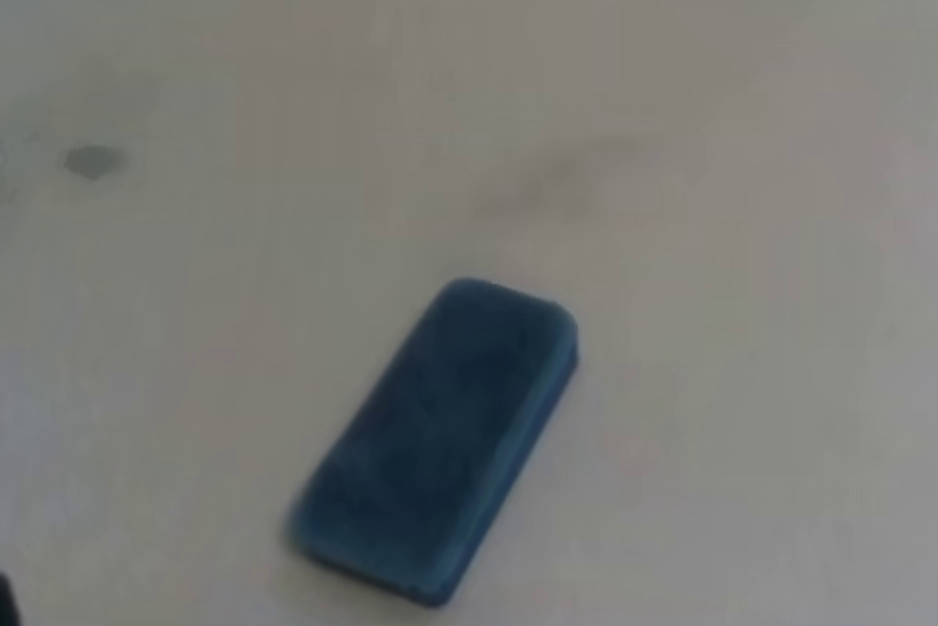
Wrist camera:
Q1. open gripper how much for the dark eraser? Answer in a sentence.
A1. Side to side, the width of the dark eraser is about 5.9 cm.

Q2. What's the camera depth reading for the dark eraser? Answer in a sentence.
A2. Along the camera's viewing axis, the dark eraser is 40.3 cm out.

